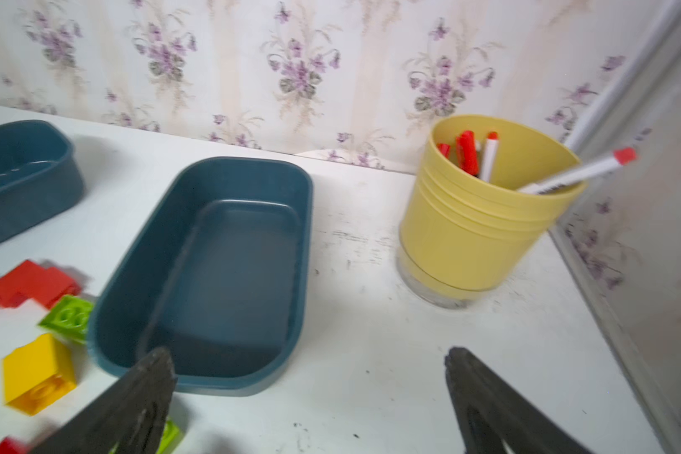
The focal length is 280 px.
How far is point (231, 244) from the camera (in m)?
0.343
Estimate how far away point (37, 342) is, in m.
0.231
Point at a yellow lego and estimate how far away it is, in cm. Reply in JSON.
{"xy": [38, 367], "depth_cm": 21.8}
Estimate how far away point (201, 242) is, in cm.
34.4
